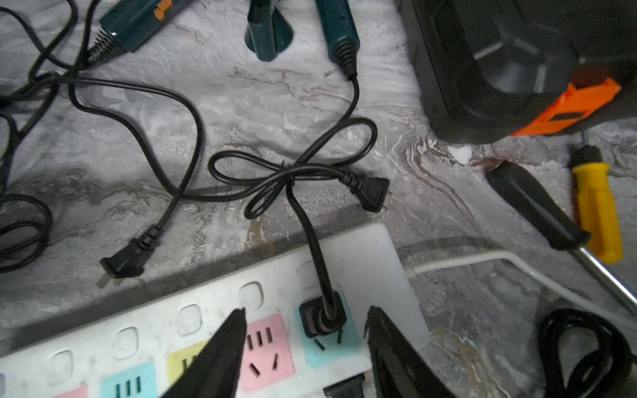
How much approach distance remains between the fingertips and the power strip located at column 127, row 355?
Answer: Approximately 2.0 centimetres.
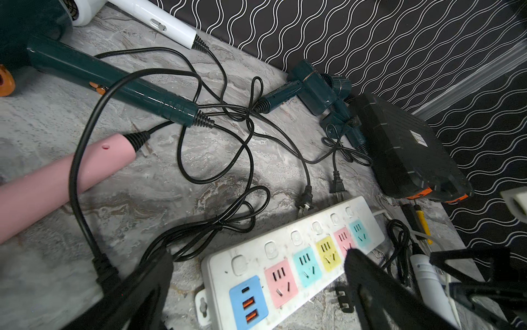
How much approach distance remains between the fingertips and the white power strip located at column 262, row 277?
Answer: Approximately 5.6 centimetres.
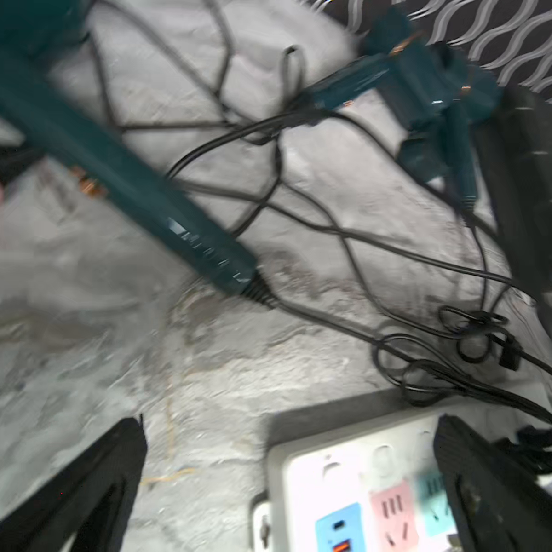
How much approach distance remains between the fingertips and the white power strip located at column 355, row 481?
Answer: Approximately 4.8 centimetres.
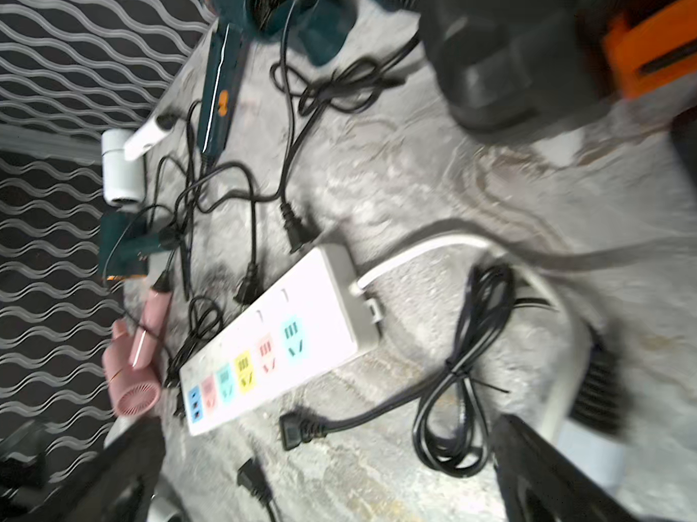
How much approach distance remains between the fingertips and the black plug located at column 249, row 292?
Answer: Approximately 22.5 centimetres.
